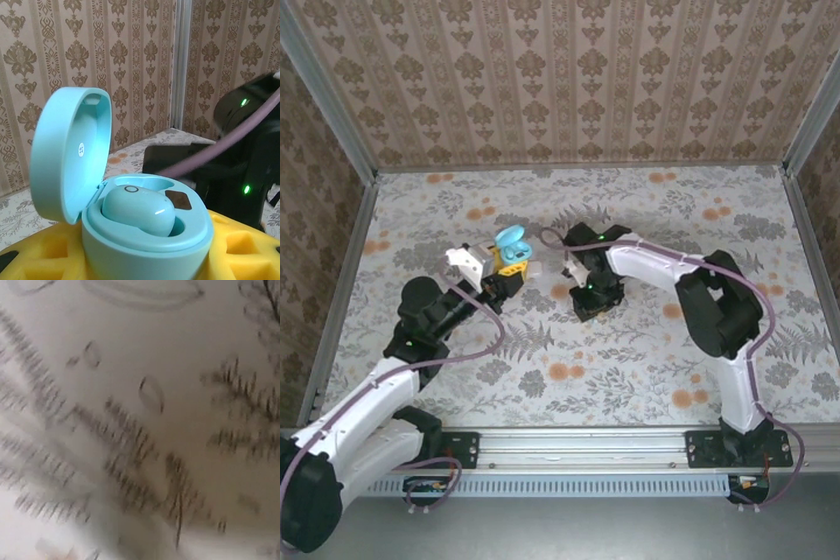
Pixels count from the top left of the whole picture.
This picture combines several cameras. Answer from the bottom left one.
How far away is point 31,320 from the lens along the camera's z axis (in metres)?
0.087

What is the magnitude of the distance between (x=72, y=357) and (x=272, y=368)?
3.5 centimetres

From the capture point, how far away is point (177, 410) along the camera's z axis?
9.2 centimetres

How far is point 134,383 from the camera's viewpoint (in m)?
0.091

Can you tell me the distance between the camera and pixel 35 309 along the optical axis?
86mm

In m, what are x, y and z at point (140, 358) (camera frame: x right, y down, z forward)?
(0.000, -0.011, 0.089)

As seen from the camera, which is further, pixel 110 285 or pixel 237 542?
pixel 237 542

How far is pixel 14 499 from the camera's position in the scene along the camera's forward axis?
4.18 inches

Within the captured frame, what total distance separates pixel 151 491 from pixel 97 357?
30mm

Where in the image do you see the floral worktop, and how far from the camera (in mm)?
(40,352), 90 mm

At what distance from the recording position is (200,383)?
0.090 metres

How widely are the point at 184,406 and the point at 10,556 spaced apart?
5.7 centimetres

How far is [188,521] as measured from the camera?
104 mm

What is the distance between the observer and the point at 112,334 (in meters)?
0.087

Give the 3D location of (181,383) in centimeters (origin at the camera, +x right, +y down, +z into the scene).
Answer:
(0.7, -0.7, 9.0)
